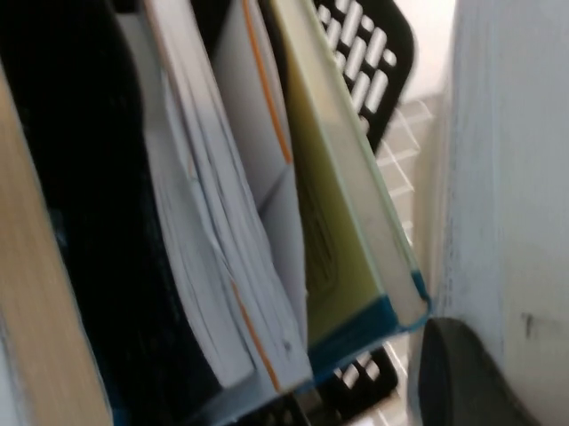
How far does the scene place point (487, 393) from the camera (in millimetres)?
80

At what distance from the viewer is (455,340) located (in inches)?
3.83

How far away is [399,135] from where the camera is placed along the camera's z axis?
2.201ft

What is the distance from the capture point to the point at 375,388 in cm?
43.7

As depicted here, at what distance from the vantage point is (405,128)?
66.1cm
